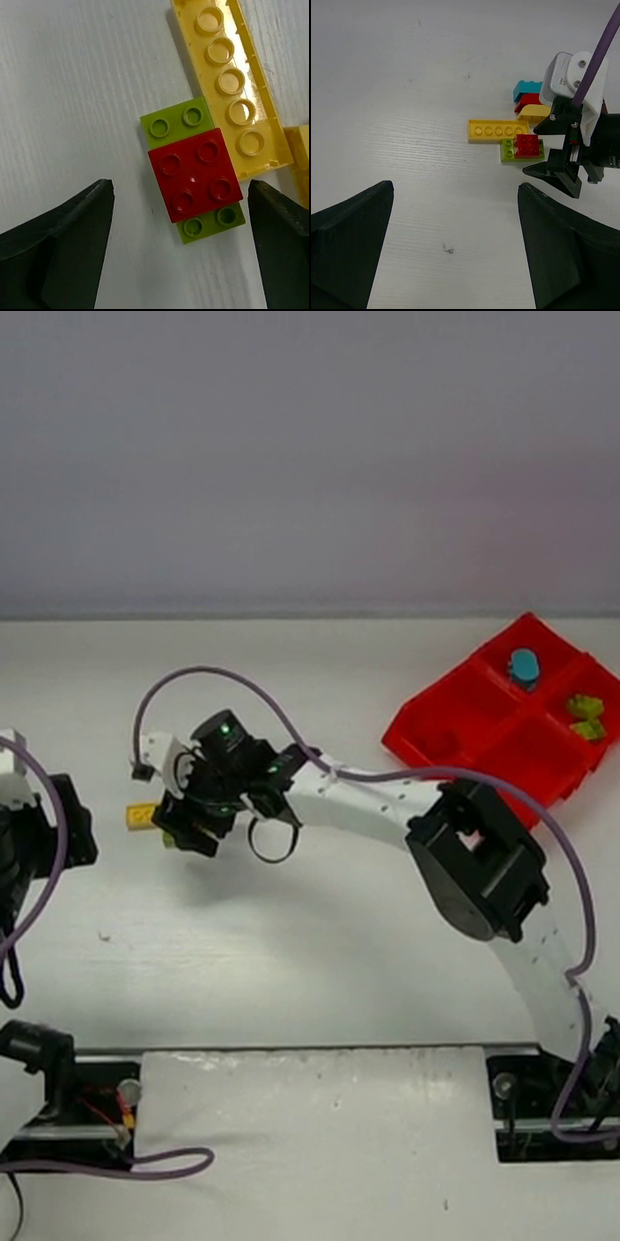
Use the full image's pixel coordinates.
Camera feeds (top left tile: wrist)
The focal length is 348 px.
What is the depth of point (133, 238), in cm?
17.8
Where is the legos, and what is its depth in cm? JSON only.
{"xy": [230, 97], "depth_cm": 17.0}
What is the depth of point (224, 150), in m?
0.139
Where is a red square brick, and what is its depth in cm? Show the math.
Pixel: (193, 174)
Edge pixels: (183, 139), (207, 212)
Size in the image = sqrt((207 - 183)**2 + (212 - 139)**2) = 77 px
Physical size ~ 3.1 cm
Depth = focal length * physical size / size in the image = 348 * 3.1 / 77 = 14.0 cm
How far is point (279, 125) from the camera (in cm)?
16.3
